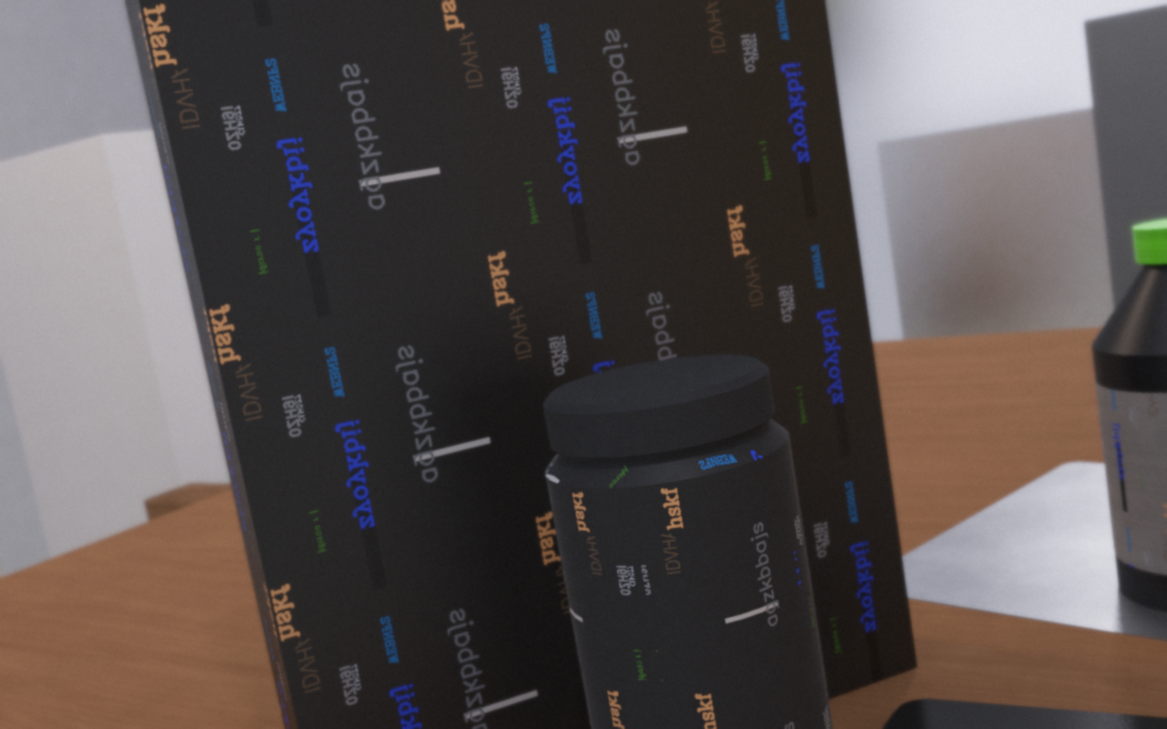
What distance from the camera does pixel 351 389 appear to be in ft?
1.222

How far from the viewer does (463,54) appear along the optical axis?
14.85 inches

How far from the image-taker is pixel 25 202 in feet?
8.697

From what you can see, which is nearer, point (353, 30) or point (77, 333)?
point (353, 30)

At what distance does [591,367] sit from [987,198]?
3025mm

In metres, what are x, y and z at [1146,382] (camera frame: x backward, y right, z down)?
(-0.454, 0.204, 0.006)

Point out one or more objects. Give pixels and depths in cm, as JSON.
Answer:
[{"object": "jar", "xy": [685, 549], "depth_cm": 30.2}]

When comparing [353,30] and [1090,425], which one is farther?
[1090,425]

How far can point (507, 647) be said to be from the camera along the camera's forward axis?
397 millimetres

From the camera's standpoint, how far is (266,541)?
0.367m

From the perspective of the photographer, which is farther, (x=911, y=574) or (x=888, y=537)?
(x=911, y=574)

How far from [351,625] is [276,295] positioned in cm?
10.2

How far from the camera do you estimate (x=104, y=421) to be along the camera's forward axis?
266.4 cm

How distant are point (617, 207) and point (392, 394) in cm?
9.3

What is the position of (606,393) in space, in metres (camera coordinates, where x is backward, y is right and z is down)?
(-0.319, 0.006, 0.007)

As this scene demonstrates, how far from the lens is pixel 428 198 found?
0.377 metres

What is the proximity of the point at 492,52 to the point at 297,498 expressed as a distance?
0.481 feet

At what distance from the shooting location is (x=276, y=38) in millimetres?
357
